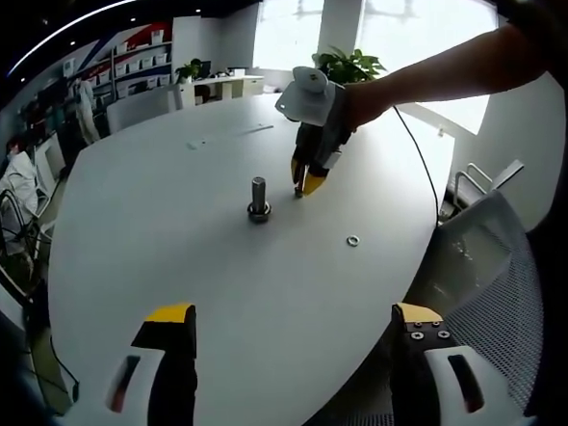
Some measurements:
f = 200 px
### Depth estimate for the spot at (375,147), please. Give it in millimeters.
Approximately 609mm.

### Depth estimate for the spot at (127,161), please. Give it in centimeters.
45.0cm or so.

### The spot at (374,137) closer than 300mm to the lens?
no

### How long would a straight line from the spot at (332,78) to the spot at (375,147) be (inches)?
It's about 16.7in.

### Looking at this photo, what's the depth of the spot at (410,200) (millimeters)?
About 390mm.

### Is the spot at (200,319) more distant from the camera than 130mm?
yes

